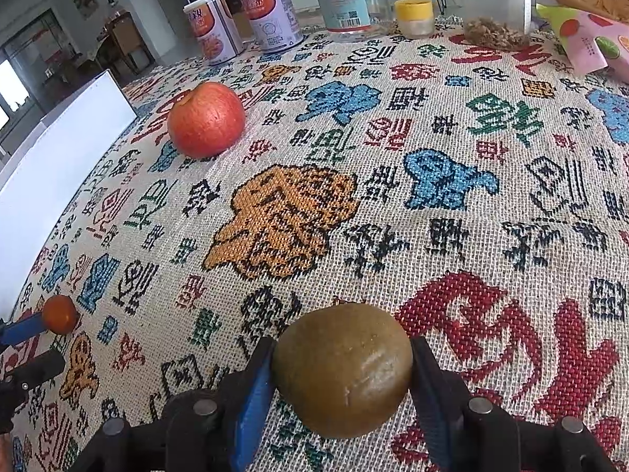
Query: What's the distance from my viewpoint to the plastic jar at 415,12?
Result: 27.7 cm, roughly.
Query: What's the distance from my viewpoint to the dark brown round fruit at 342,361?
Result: 9.0 cm, roughly.
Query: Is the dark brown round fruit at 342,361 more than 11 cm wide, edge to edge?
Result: No
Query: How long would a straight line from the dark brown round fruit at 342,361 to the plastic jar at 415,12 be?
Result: Roughly 37.5 cm in a straight line.
